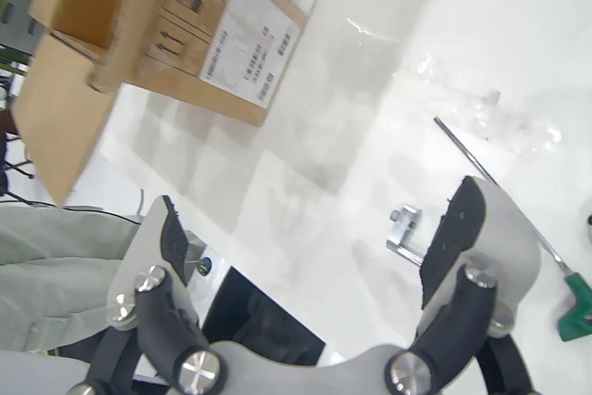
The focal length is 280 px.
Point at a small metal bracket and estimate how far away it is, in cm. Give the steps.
Location: (405, 219)
Endpoints: (403, 206), (405, 258)
Size in the image = √((405 − 403)² + (258 − 206)²) = 52 px
True size ≈ 4.7 cm
Distance from the camera = focal length × true size ÷ size in the image = 280 × 4.7 ÷ 52 = 25.3 cm
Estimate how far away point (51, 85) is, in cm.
29.7
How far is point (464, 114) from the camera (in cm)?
23.0
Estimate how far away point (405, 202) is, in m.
0.253
